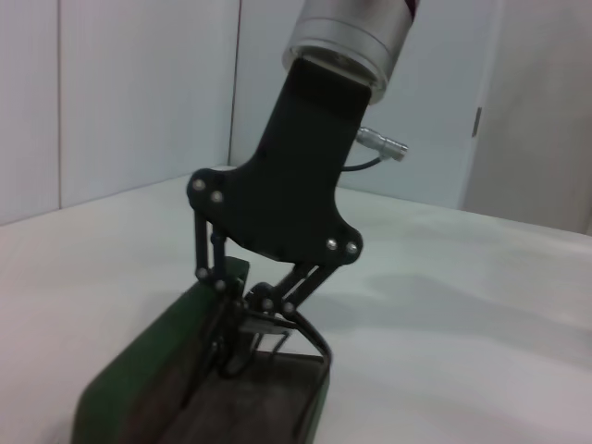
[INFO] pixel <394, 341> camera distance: 43 cm
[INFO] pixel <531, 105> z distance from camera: 183 cm
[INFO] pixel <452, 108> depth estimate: 83 cm
